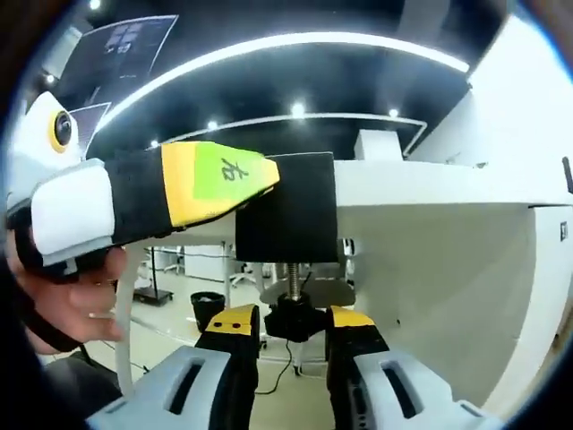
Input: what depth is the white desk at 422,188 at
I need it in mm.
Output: 85mm from the camera.
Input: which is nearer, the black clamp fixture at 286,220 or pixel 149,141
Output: The black clamp fixture at 286,220 is nearer the lens.
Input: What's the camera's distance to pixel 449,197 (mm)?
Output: Around 82mm.
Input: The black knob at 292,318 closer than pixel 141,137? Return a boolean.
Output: true
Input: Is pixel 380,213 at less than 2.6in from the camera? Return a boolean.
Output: false
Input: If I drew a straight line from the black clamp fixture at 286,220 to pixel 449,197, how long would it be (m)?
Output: It's about 0.095m.
